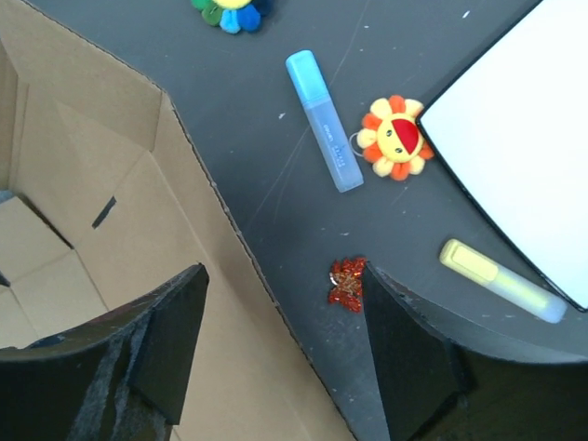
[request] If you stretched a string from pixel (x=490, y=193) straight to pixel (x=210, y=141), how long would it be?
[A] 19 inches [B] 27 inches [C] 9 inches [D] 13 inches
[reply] C
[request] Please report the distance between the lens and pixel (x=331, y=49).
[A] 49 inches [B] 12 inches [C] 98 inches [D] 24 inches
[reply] B
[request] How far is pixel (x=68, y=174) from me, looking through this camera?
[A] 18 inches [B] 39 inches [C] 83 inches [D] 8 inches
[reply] D
